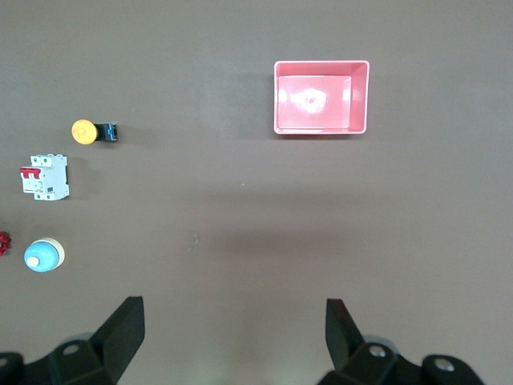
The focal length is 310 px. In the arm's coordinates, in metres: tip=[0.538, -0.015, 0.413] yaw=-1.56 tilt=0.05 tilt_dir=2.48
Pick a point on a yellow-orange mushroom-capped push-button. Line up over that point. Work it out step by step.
Yellow-orange mushroom-capped push-button: at (86, 132)
Going straight down, the gripper lands at: (257, 190)
Offset right in the picture ≈ -0.268 m
Offset up in the picture ≈ 0.107 m
Picture right, in the arm's axes = (cos(yaw), sin(yaw)) = (cos(-1.56), sin(-1.56)) = (0.011, -1.000)
Picture up, in the arm's axes = (-sin(yaw), cos(yaw)) = (1.000, 0.011)
Move = offset right × picture right + offset up × picture up = -0.268 × (0.011, -1.000) + 0.107 × (1.000, 0.011) = (0.104, 0.269) m
New position = tip + move = (0.538, -0.015) + (0.104, 0.269) = (0.642, 0.254) m
Distance to move = √(0.104² + 0.269²) = 0.288 m
Lined up before moving (within 0.02 m)? 0.288 ≥ 0.02, so no
